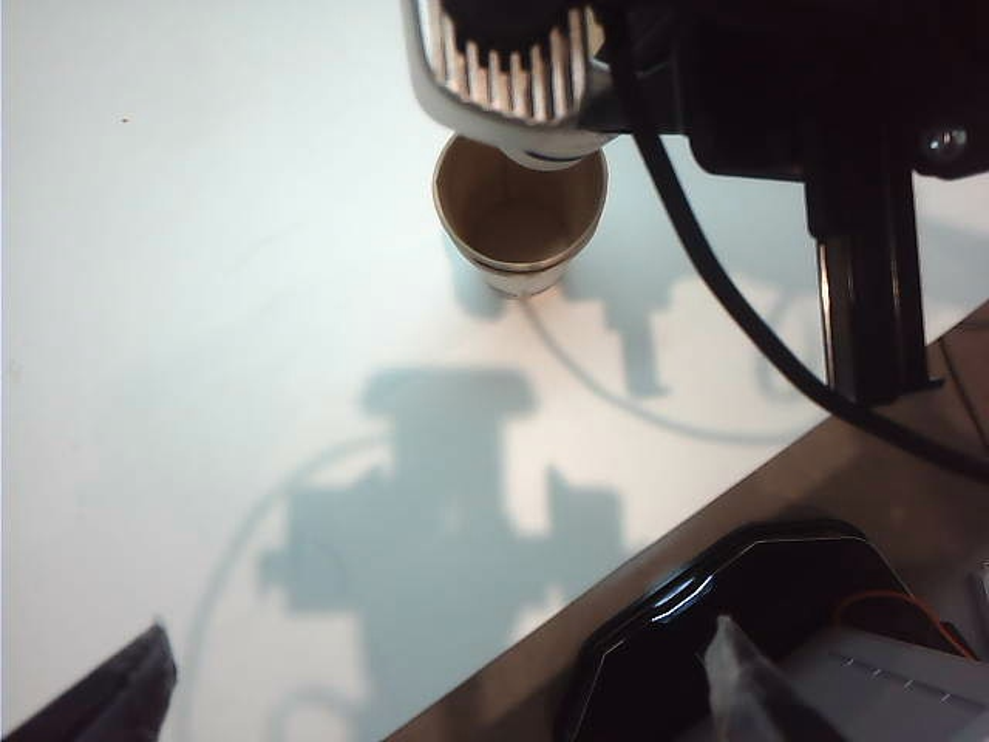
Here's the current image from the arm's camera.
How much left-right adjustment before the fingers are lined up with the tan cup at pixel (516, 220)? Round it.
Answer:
Right by 0.01 m.
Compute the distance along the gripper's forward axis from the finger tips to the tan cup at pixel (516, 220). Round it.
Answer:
Roughly 0.32 m.
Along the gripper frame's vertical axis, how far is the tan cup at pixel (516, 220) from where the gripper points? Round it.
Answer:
Down by 0.04 m.
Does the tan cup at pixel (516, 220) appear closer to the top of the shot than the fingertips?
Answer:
Yes.
